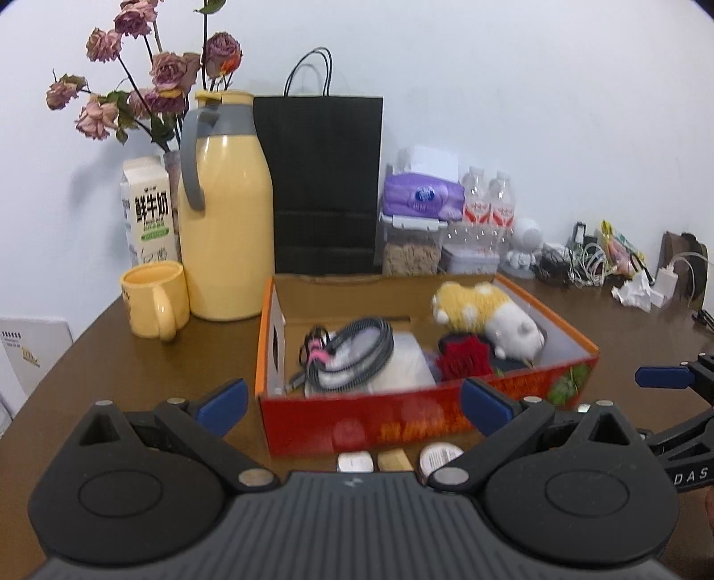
**Tell me the distance between the brown wooden table near (134, 370) and the surface at (120, 169).
(1) 112.9 cm (2) 74.5 cm (3) 171.0 cm (4) 49.2 cm**
4

**What is the Euclidean distance between the surface at (88, 271) and the surface at (458, 197)?
(1) 83.7 cm (2) 47.3 cm**
1

**How far is the surface at (233, 288) located from the surface at (72, 271)?
(1) 19.8 cm (2) 11.6 cm (3) 58.1 cm (4) 33.9 cm**
3

